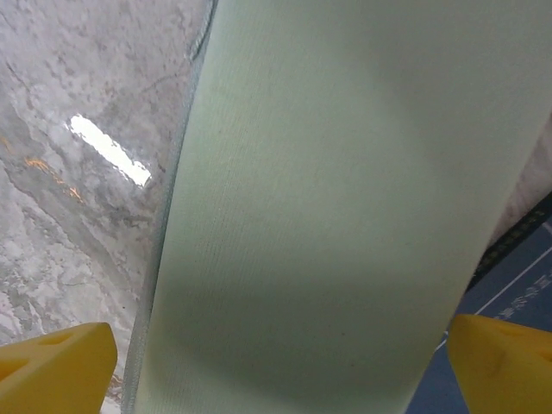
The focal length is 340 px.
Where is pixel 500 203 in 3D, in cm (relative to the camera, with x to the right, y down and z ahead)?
(4.7, -0.1, 7.0)

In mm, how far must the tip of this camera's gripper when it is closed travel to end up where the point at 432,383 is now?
75

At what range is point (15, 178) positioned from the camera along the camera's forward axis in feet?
0.36

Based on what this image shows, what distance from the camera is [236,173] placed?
6.7 centimetres

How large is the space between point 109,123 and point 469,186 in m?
0.10

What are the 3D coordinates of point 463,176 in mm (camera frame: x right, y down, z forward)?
(38, -6, 68)

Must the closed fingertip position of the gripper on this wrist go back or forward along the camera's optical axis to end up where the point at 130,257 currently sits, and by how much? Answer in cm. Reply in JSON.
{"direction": "forward", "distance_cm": 2.6}

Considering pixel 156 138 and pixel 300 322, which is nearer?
pixel 300 322

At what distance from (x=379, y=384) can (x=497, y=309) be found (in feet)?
0.22

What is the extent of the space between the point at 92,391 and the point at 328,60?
0.311ft

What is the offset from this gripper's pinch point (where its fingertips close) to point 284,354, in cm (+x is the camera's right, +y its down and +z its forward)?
(0.1, -0.1, -1.5)

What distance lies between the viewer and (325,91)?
0.206ft

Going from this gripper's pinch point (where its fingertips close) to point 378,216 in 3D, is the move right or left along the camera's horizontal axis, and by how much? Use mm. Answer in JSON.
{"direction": "right", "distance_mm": 20}

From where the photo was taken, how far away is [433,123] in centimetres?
6.5

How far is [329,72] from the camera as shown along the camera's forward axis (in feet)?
0.20

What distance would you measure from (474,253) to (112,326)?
4.87 inches

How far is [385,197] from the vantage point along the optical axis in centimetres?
6.9

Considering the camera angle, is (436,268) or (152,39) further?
(152,39)

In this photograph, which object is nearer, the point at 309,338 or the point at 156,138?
the point at 309,338

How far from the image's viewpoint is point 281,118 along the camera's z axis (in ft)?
0.21

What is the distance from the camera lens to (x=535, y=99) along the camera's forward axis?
0.211 ft

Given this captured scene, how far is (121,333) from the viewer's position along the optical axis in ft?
0.42

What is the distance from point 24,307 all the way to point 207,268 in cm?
9.8

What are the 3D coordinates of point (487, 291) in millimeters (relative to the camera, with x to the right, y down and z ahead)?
(75, 30, 118)

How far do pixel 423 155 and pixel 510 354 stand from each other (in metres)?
0.05
